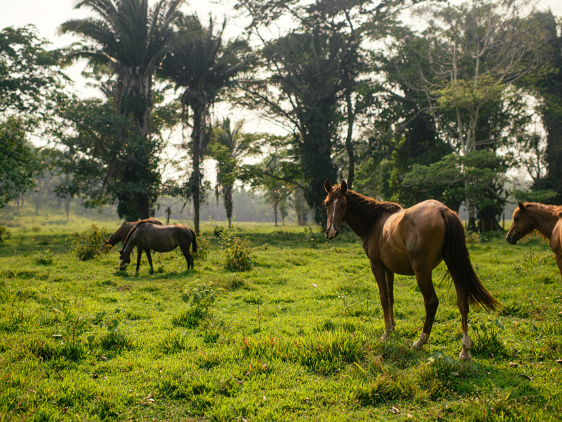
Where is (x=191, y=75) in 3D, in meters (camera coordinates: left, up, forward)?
(6.50, 9.88, 23.73)

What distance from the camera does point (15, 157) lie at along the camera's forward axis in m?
17.0

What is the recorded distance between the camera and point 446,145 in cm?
2361

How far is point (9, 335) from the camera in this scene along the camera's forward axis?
4850 mm

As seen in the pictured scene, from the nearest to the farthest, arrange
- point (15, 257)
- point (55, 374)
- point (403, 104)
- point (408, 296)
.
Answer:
1. point (55, 374)
2. point (408, 296)
3. point (15, 257)
4. point (403, 104)

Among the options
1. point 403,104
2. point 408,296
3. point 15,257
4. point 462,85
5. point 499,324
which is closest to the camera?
point 499,324

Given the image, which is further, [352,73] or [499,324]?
[352,73]

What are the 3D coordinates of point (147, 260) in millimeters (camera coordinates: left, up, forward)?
(4943, -1837, 12063)

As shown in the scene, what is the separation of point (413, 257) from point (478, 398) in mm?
1662

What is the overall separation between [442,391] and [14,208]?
238ft

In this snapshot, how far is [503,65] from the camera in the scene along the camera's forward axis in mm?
20353

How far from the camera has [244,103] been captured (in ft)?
85.3

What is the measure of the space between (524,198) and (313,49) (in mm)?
16257

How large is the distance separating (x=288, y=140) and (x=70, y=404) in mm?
23862

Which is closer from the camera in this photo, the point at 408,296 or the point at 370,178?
the point at 408,296

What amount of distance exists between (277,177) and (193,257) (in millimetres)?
14367

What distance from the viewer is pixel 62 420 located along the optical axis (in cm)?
304

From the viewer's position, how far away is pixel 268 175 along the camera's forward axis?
24.9 metres

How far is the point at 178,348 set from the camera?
4.68m

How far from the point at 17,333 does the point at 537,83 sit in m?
30.8

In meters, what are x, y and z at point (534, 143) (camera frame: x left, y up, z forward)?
(-19.42, 5.15, 25.12)

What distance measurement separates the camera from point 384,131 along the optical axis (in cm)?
2503
